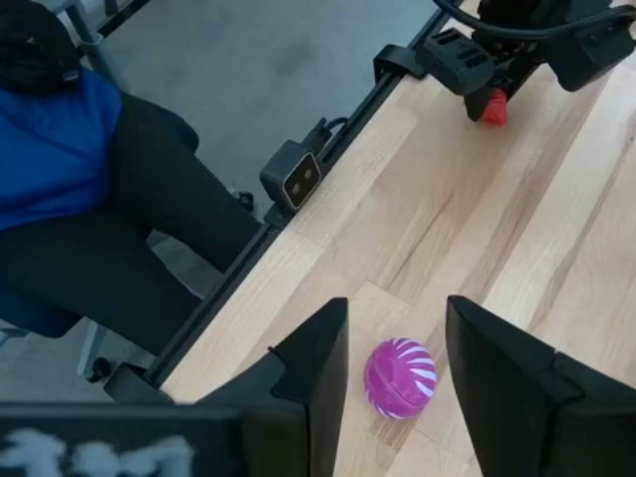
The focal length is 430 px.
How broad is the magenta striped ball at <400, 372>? Approximately 50 millimeters
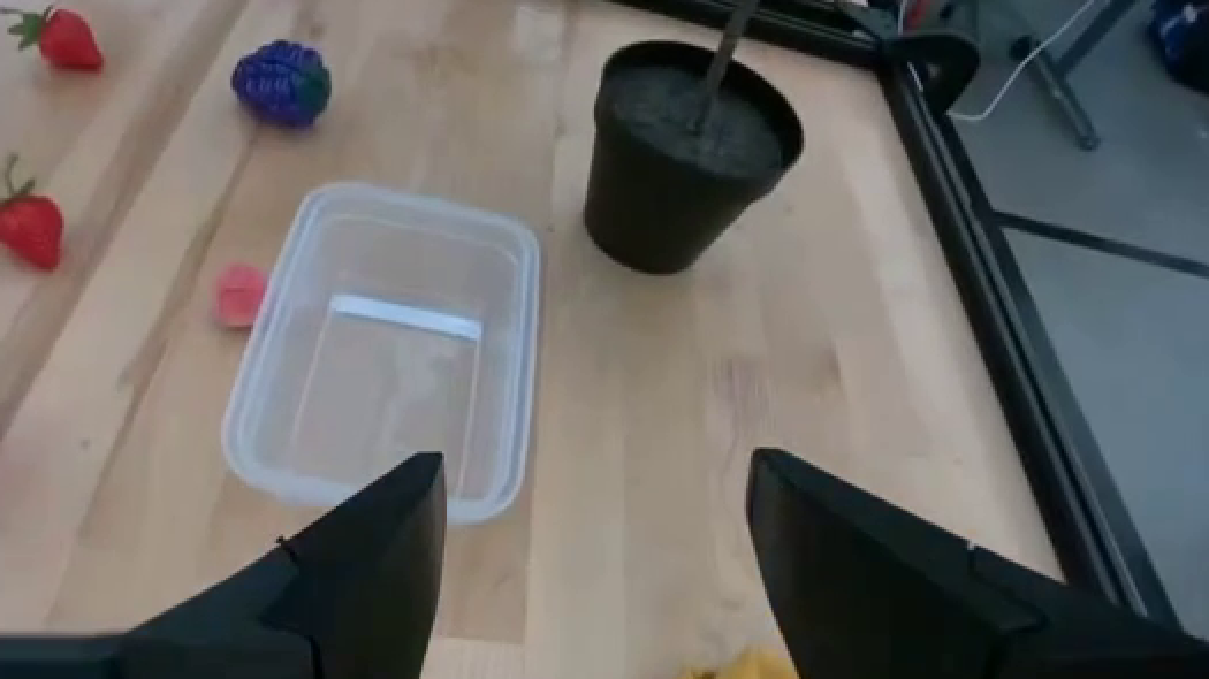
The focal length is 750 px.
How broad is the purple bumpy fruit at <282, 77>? Approximately 58 millimeters
